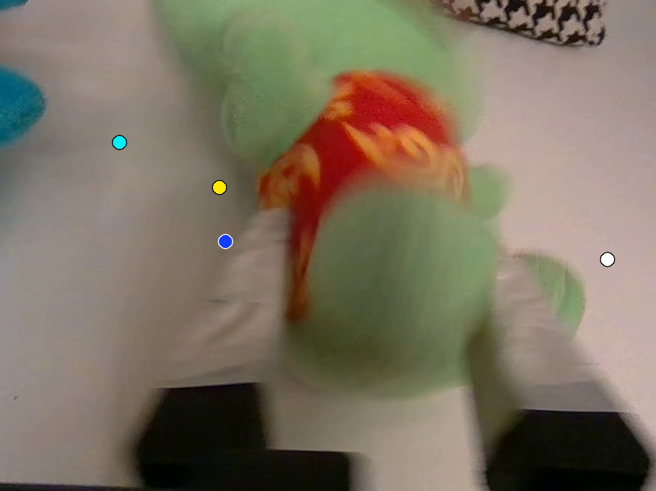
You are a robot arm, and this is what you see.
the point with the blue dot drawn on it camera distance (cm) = 18
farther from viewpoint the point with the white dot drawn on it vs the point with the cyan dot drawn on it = point with the white dot drawn on it
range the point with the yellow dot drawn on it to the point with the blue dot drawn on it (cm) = 3
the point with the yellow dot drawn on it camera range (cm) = 20
